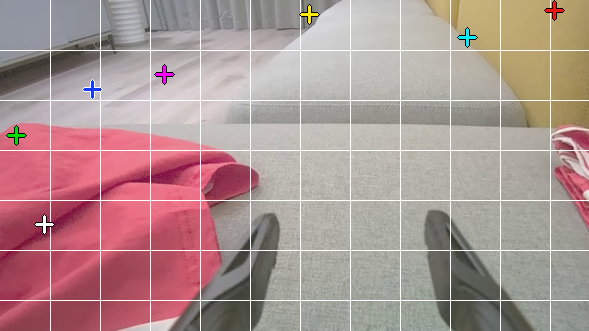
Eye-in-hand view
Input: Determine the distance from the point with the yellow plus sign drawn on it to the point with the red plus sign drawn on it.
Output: I get 340 centimeters.
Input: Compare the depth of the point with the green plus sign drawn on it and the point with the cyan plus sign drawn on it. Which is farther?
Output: I think the point with the cyan plus sign drawn on it.
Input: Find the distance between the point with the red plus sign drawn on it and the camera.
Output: Approximately 57 centimeters.
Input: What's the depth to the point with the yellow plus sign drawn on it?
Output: Estimated at 373 centimeters.
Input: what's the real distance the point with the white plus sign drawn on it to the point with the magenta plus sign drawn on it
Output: roughly 231 centimeters
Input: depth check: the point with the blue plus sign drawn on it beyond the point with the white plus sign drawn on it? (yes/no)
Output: yes
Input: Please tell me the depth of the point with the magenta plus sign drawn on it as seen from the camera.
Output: Close to 237 centimeters.
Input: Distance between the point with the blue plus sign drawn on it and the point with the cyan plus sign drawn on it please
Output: It comes to 197 centimeters.
